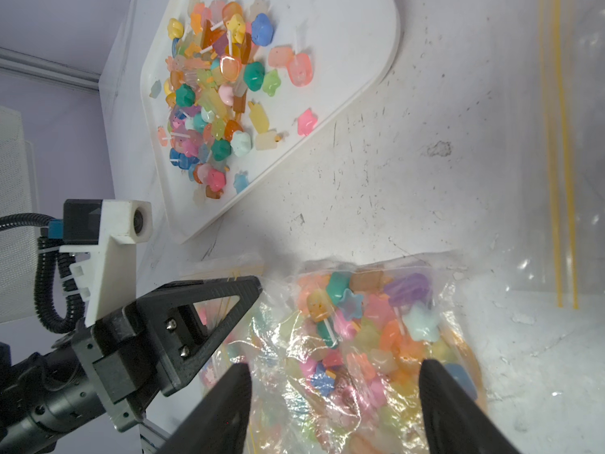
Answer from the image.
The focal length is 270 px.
Query: Distance of the bag located at (369, 320) from the lens? Don't guess: give skip if it isn't shown.
Result: 18.9 centimeters
